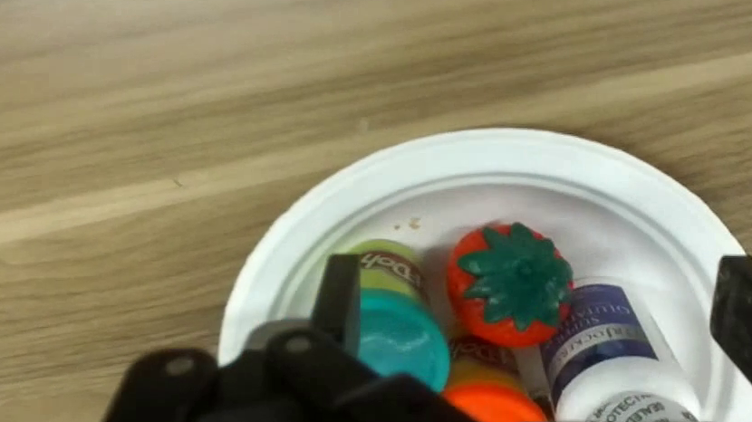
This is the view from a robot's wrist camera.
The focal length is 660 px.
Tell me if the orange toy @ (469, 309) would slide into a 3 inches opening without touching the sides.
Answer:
Yep
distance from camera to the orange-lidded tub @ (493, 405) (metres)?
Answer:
0.226 metres
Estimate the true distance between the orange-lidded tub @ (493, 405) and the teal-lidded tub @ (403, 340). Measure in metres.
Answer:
0.039 metres
